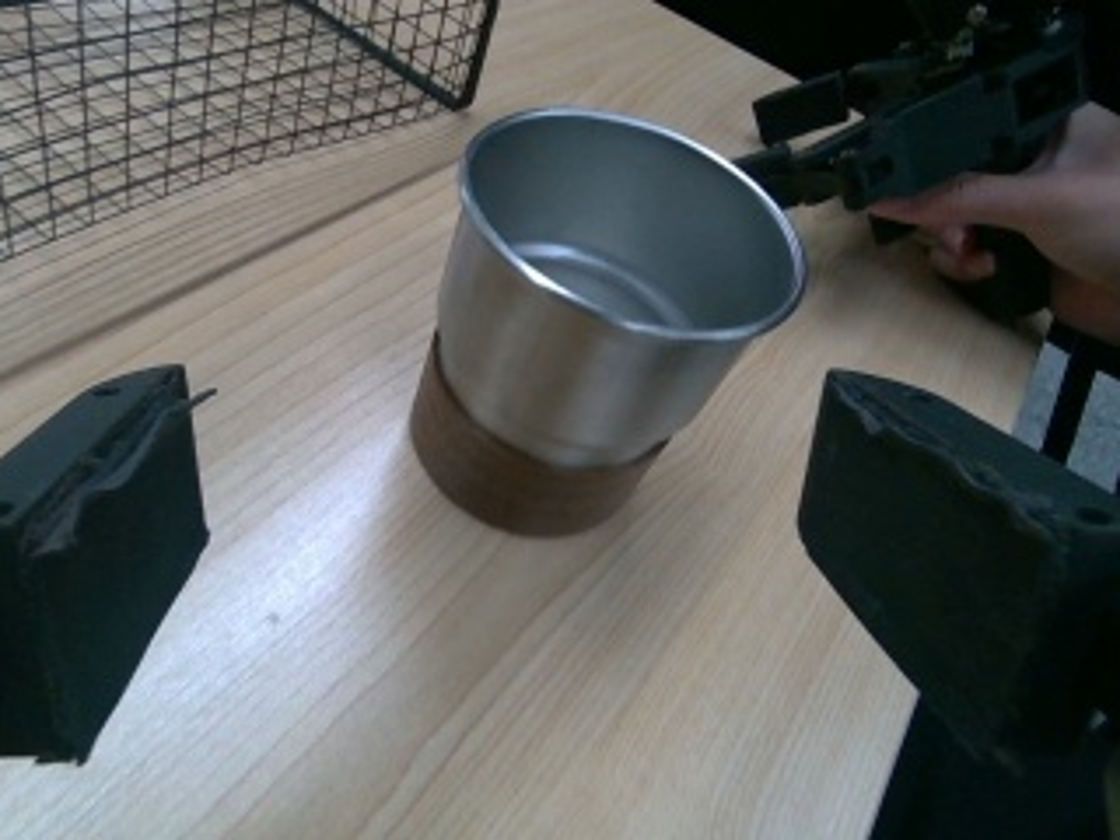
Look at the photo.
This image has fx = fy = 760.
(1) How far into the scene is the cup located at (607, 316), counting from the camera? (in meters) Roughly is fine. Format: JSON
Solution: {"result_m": 0.14}
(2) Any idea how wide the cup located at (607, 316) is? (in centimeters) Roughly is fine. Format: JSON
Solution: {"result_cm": 7}
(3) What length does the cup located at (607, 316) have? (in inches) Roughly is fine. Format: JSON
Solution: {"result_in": 4}
